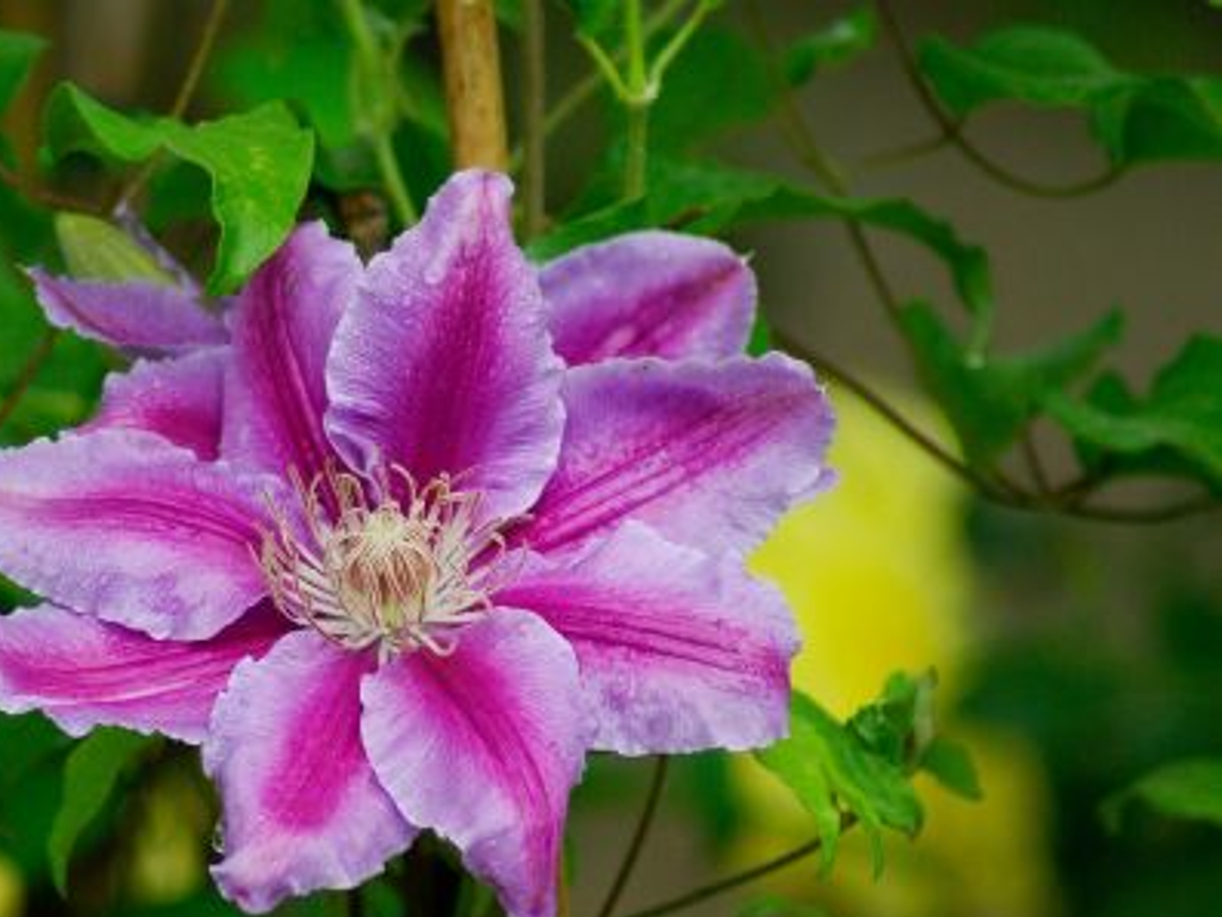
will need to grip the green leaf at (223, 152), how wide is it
The green leaf at (223, 152) has a width of 1.1 in.
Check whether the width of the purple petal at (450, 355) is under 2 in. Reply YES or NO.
YES
